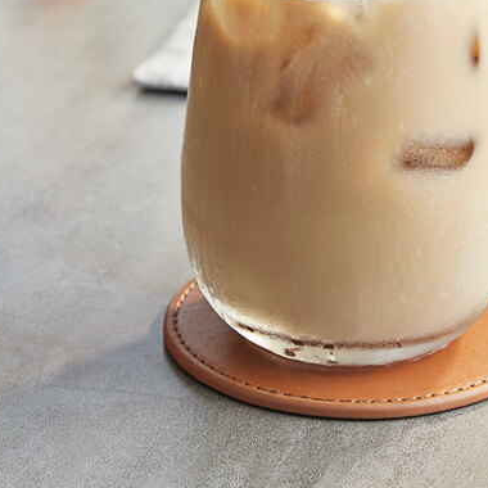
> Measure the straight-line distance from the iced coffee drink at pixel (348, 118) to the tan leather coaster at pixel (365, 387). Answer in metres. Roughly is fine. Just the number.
0.08
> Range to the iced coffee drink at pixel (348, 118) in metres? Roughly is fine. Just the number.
0.46
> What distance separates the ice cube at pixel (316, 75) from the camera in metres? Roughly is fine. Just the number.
0.46
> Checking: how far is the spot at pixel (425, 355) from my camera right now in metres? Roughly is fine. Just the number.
0.50
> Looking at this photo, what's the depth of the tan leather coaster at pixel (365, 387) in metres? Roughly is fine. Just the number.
0.49
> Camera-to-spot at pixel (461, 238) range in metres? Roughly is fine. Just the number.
0.48
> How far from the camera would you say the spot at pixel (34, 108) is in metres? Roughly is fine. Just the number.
0.67
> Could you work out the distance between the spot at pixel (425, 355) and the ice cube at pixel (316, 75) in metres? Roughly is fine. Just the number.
0.09
